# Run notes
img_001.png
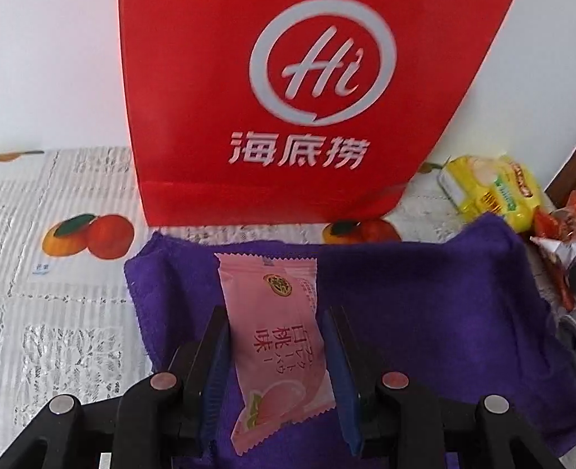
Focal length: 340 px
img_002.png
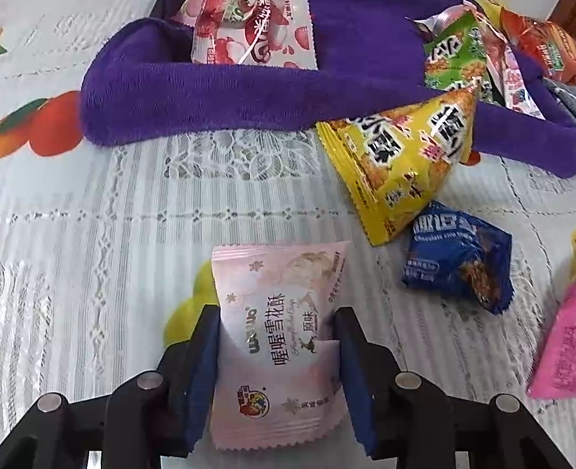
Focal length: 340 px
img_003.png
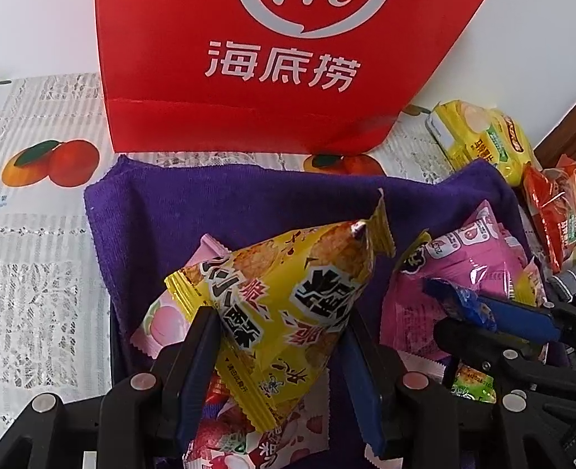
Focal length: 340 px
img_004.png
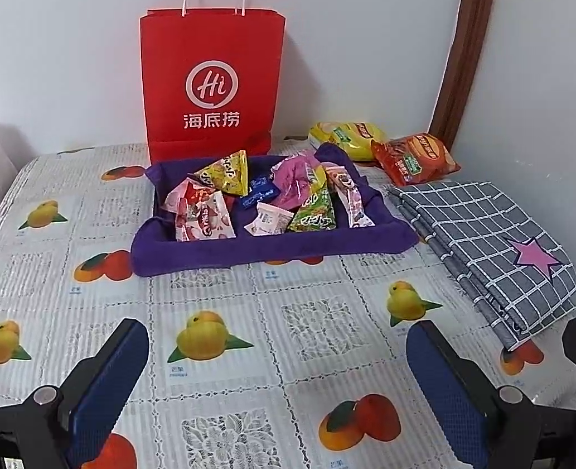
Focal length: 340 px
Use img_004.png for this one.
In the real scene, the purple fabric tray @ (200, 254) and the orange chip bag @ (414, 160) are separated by 44.4 centimetres, point to point.
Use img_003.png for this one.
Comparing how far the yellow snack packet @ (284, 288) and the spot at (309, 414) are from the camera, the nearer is the yellow snack packet @ (284, 288).
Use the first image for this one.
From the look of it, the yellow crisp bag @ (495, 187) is 32.3 centimetres from the camera.
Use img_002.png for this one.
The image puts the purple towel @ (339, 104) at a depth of 16.5 centimetres.
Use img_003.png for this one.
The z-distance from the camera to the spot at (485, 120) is 31.4 centimetres.
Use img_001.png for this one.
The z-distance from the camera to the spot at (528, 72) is 32.0 centimetres.
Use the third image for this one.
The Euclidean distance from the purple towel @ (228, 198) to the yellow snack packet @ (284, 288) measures 12.2 centimetres.
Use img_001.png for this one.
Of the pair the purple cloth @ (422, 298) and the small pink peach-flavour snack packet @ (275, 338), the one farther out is the purple cloth.
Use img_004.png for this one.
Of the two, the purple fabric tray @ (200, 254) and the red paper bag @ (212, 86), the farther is the red paper bag.
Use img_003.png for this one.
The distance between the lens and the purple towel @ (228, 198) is 20.4 centimetres.
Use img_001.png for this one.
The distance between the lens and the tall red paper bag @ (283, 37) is 15.4 centimetres.
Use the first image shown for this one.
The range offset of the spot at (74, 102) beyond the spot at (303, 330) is 15.4 centimetres.
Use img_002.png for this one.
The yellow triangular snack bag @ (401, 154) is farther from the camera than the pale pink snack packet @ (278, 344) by 4.1 centimetres.
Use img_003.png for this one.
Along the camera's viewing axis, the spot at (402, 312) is 20.7 centimetres out.
